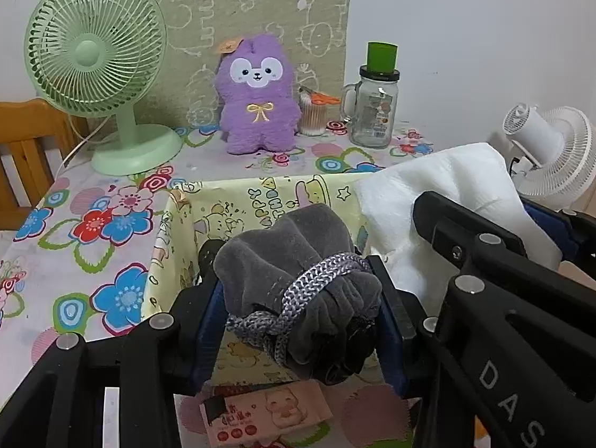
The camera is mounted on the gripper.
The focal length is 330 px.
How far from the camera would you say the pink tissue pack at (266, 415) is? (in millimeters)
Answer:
189 millimeters
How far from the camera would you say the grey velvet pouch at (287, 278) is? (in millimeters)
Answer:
86 millimeters
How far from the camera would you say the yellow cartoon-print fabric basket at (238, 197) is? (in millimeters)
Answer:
295 millimeters
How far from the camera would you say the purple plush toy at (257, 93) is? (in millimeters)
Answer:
527 millimeters
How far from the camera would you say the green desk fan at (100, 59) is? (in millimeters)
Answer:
350 millimeters
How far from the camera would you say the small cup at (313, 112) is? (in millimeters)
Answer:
595 millimeters
